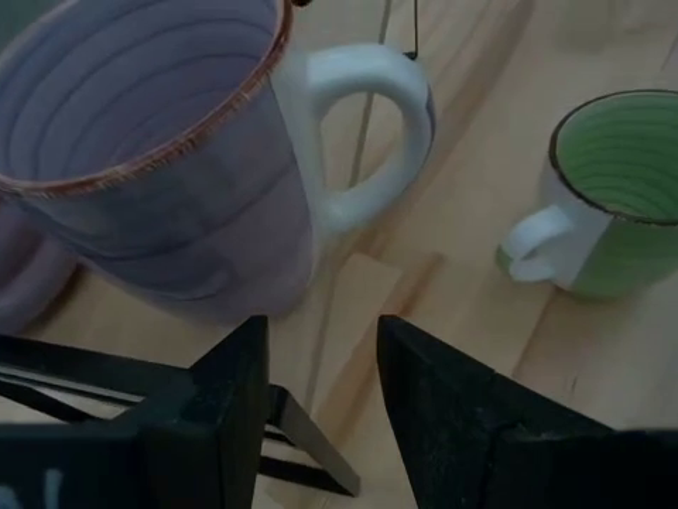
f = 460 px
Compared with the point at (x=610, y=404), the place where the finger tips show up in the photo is higher.
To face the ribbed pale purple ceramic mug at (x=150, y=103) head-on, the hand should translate 56 millimetres to the left and 52 millimetres up.
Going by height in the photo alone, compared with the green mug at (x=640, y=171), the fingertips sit lower.
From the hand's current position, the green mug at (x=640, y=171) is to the right.
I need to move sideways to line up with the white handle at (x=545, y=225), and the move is 121 millimetres to the right.
